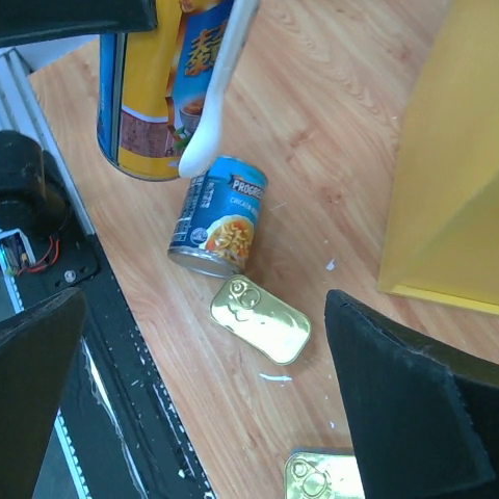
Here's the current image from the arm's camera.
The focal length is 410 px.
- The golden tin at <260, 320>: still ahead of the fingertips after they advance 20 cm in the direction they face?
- No.
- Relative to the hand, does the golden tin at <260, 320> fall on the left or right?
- Pretty sure it's right.
